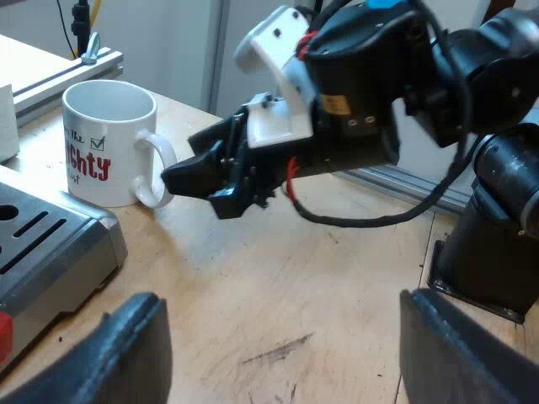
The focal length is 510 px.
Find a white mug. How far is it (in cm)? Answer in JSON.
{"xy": [104, 159], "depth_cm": 45.7}
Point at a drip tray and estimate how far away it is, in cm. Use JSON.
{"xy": [62, 244], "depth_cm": 36.3}
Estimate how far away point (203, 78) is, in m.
1.500
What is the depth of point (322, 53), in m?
0.294
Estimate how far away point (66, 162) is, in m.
0.483
